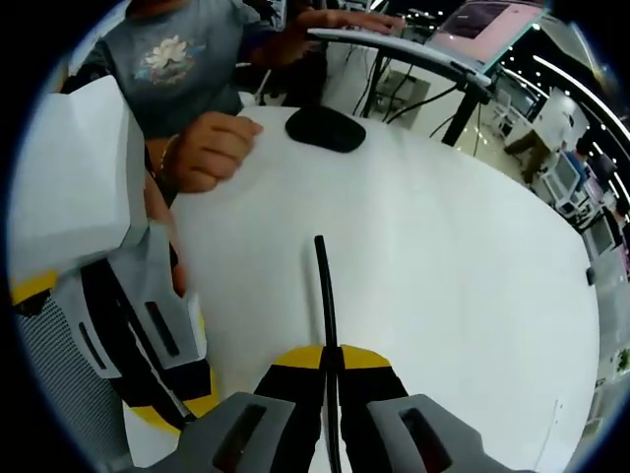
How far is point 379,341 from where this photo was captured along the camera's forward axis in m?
0.140

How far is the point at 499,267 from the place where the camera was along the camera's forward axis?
7.33 inches

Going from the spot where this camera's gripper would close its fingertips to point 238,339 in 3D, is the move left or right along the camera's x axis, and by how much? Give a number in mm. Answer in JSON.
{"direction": "left", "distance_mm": 65}

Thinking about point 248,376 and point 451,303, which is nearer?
point 248,376

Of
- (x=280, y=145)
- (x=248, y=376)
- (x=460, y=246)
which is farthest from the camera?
(x=280, y=145)

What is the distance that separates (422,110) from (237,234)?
1.631 metres

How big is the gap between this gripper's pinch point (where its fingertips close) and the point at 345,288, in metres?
0.044

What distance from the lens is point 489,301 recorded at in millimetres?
164

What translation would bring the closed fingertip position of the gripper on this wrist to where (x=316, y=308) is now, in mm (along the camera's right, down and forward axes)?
(-10, -15, 21)

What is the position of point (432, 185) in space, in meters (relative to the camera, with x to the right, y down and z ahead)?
(0.136, -0.074, 0.229)

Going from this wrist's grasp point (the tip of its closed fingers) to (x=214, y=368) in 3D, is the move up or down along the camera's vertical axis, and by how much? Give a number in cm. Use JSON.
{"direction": "down", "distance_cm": 2.6}

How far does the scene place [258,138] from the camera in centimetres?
23.0

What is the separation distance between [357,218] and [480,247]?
0.512 ft

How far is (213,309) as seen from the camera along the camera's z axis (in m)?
0.135

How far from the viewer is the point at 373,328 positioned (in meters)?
0.144

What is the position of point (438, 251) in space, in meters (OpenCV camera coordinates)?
(0.113, 0.007, 0.184)

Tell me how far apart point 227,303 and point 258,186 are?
114mm

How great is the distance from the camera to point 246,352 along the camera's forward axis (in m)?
0.125

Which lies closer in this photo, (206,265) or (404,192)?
(206,265)

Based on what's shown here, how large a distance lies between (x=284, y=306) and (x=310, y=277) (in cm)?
3.0

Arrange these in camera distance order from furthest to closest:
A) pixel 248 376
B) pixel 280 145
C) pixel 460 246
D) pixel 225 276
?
pixel 280 145
pixel 460 246
pixel 225 276
pixel 248 376

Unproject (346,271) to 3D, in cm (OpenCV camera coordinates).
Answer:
(1.8, 2.1, 16.3)

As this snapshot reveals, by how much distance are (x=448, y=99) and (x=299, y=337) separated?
1625mm

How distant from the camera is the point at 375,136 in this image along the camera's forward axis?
263 mm

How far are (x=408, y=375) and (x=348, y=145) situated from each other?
0.241 metres

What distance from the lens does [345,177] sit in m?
0.212

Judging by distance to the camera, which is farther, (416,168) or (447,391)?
(416,168)
